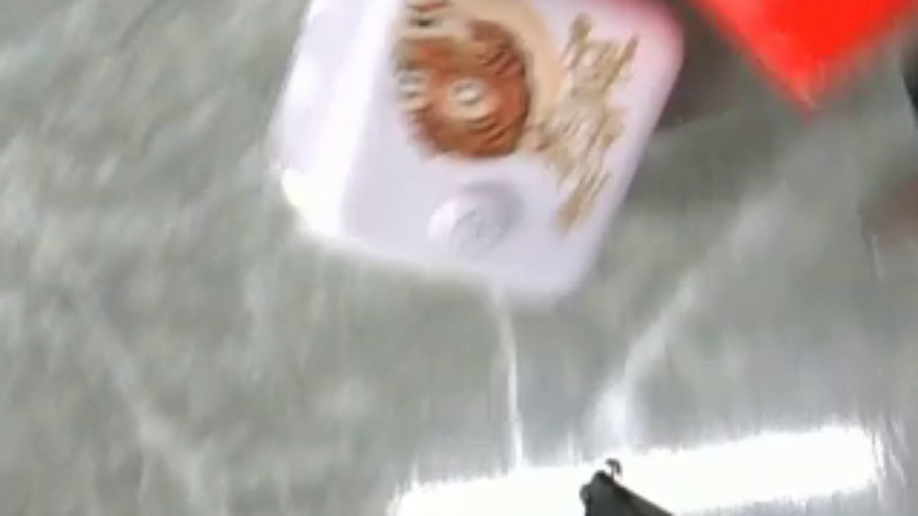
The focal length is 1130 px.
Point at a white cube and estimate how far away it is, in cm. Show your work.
Location: (474, 90)
Edges: (295, 58), (638, 163)
Size in pixels = √((638 - 295)² + (163 - 58)²) = 359 px
Actual size ≈ 6.3 cm
Depth = focal length · actual size / size in pixels = 1130 · 6.3 / 359 = 19.8 cm
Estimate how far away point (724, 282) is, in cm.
24.5
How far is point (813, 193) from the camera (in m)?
0.228
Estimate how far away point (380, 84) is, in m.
0.191
